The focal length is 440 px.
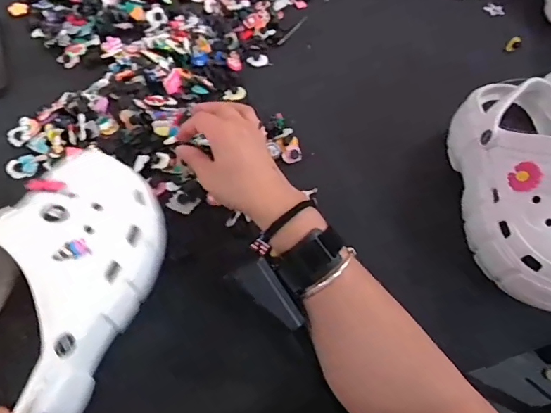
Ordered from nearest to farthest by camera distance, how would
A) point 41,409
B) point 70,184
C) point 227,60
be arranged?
point 41,409 < point 70,184 < point 227,60

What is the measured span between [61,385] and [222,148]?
8.92 inches

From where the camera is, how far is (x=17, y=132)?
1.682 feet

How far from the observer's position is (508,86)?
504mm

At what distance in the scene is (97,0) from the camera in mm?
619

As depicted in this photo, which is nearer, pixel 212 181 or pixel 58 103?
pixel 212 181

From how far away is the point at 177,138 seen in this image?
18.21 inches

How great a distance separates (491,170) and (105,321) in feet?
1.261

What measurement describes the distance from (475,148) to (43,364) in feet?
1.438

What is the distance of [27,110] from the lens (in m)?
0.533

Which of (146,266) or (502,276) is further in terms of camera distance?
(502,276)

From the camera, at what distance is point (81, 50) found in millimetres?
587

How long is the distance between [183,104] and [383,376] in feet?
1.271

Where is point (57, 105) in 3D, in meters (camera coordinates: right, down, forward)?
(-0.265, -0.123, 0.531)

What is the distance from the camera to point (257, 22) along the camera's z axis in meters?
0.626

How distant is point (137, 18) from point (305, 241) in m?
0.445

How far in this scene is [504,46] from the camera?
659mm

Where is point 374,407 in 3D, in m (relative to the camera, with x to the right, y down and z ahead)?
(0.080, 0.163, 0.363)

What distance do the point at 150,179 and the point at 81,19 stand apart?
0.926 ft

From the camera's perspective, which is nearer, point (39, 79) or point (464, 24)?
point (39, 79)

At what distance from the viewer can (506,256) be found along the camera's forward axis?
0.419 meters

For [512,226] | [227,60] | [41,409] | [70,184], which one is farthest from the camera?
[227,60]

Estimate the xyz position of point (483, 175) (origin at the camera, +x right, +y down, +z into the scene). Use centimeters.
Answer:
(21.1, -3.2, 45.8)
